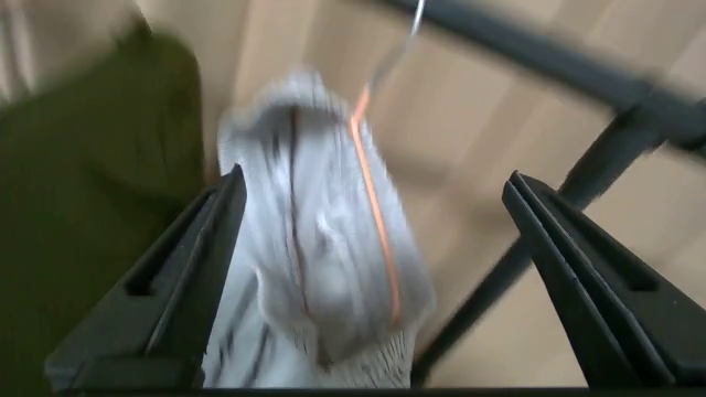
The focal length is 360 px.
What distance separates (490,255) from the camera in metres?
0.582

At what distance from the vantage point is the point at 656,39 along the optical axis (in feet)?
1.203

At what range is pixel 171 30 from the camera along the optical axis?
15.54 inches

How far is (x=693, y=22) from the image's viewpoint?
35.7cm

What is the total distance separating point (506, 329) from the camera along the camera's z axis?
2.240 ft

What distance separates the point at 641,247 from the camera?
553 millimetres

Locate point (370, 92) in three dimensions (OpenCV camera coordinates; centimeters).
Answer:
(2.6, -12.8, 42.6)

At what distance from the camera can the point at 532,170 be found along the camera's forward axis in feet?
1.575

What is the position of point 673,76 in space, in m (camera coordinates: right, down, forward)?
(0.358, -0.136, 0.389)

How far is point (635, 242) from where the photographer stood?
54.7 cm

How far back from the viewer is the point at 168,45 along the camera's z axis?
15.94 inches
